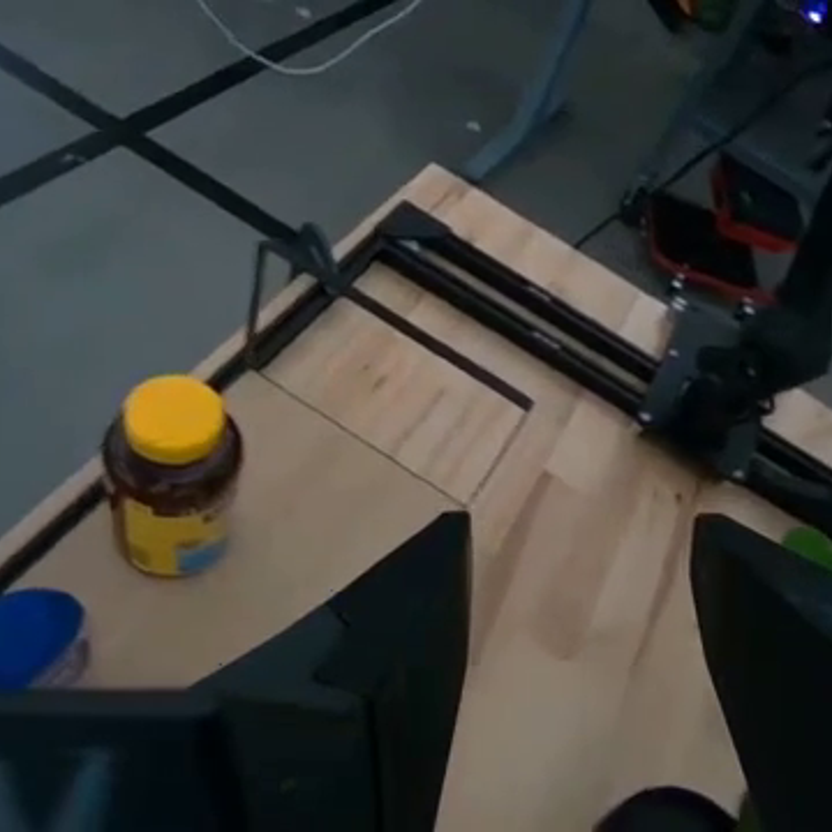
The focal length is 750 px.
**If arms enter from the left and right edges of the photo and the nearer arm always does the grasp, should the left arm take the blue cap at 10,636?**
yes

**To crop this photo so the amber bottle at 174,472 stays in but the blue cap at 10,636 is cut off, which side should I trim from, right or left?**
left

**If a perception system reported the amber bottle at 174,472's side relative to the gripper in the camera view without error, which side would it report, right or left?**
left

